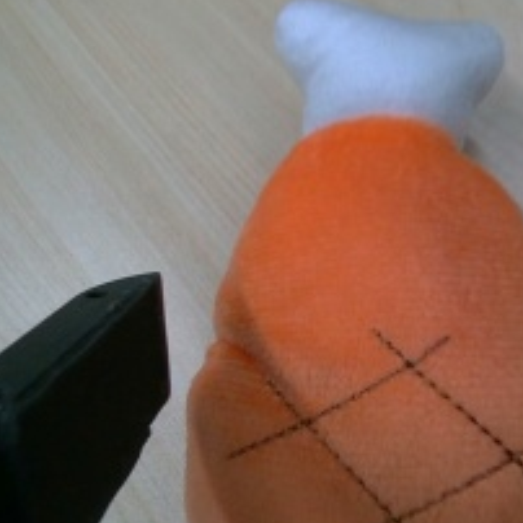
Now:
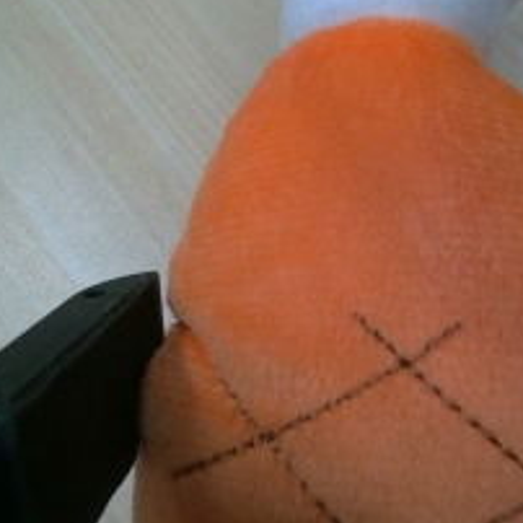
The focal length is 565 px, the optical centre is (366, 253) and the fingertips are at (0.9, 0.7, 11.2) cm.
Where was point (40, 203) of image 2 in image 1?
[91, 258]
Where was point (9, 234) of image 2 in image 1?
[67, 285]
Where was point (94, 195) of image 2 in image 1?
[136, 250]
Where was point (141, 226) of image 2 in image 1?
[174, 275]
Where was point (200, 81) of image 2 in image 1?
[222, 157]
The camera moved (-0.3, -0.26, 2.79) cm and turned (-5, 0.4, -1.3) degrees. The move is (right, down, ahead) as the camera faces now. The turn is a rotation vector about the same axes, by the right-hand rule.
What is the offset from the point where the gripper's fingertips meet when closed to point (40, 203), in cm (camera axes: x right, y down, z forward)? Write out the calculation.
Match in image 1: (91, 258)
Lens distortion: small
Corrected for the turn = (91, 258) rotated by (5, -0.4, 1.3) degrees = (86, 202)
Disparity in x = 86 - 40 = 46 px
Pixels from centre = 86 - 366 = -280 px
Depth = (focal length * move right - pixels from centre * move ahead) / disparity = (565 * (-0.3) - (-280) * 2.79) / 46 = (-169.5 - (-781.2)) / 46 = 611.7 / 46 = 13.3 cm
Right of the camera = (x - centre x) * depth / focal length = (40 - 366) * 13.3 / 565 = -7.7 cm
Down from the camera = (y - centre y) * depth / focal length = (203 - 253) * 13.3 / 565 = -1.2 cm
Offset = (right, down, depth) - fingertips = (-7.7, -1.2, 13.3) - (0.9, 0.7, 11.2) = (-8.6, -1.9, 2.1) cm
Between the fingers? no
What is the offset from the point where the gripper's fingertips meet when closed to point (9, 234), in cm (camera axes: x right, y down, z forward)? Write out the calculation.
Match in image 1: (67, 285)
Lens distortion: small
Corrected for the turn = (67, 285) rotated by (5, -0.4, 1.3) degrees = (62, 229)
Disparity in x = 62 - 9 = 53 px
Pixels from centre = 62 - 366 = -304 px
Depth = (focal length * move right - pixels from centre * move ahead) / disparity = (565 * (-0.3) - (-304) * 2.79) / 53 = (-169.5 - (-848.16)) / 53 = 678.66 / 53 = 12.8 cm
Right of the camera = (x - centre x) * depth / focal length = (9 - 366) * 12.8 / 565 = -8.1 cm
Down from the camera = (y - centre y) * depth / focal length = (234 - 253) * 12.8 / 565 = -0.4 cm
Offset = (right, down, depth) - fingertips = (-8.1, -0.4, 12.8) - (0.9, 0.7, 11.2) = (-9.0, -1.1, 1.6) cm
Between the fingers? no
